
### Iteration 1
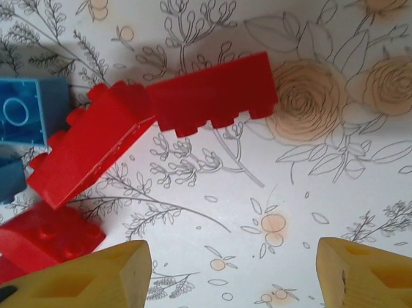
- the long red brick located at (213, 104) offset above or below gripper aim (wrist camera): Up by 3.9 cm

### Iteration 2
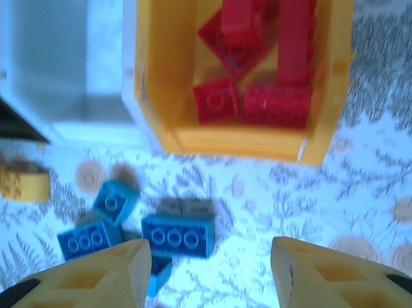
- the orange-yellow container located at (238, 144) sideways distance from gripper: Right by 2.2 cm
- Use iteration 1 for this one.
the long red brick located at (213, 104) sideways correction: Left by 0.7 cm

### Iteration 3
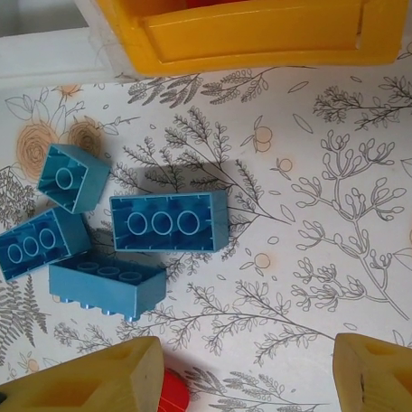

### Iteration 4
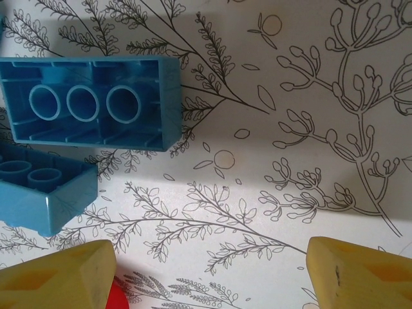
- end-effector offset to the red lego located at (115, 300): Left by 5.0 cm, then down by 5.4 cm, then forward by 1.8 cm
